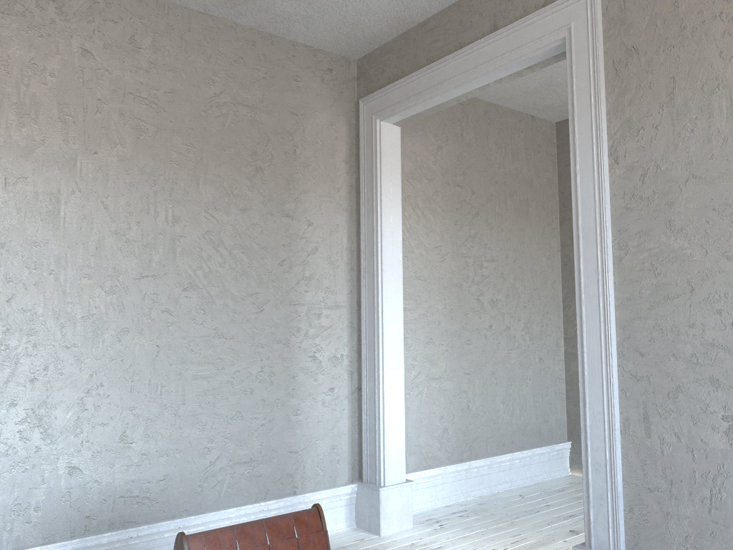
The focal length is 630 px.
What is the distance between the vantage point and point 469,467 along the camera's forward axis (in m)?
4.99

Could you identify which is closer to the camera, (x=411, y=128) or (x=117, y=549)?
(x=117, y=549)

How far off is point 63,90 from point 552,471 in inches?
188

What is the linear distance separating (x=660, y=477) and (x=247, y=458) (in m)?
2.36

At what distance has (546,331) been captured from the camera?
5.78 metres

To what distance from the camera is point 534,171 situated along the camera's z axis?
230 inches

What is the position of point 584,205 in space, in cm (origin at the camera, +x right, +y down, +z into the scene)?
(91, -33, 303)

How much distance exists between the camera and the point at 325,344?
4293 mm

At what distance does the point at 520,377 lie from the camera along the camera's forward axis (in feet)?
18.1

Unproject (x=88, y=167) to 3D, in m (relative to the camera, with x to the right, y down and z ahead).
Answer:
(-1.66, -0.58, 3.44)

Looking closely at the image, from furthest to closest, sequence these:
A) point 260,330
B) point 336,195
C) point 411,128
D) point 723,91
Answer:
point 411,128, point 336,195, point 260,330, point 723,91

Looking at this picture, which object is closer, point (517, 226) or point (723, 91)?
point (723, 91)

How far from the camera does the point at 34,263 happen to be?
3241 millimetres

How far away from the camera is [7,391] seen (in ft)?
10.2

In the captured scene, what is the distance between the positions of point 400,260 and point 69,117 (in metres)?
2.17

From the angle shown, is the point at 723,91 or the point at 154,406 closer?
the point at 723,91

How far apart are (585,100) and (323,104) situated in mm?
2008

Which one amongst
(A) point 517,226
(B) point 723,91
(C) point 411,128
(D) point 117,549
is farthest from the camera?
(A) point 517,226

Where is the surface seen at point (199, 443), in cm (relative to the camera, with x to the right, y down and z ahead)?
(-114, 98, 370)

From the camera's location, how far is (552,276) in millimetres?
5897

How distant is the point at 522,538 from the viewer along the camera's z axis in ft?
13.2

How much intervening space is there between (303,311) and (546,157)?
3018 millimetres

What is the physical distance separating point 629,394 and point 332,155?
8.48 feet
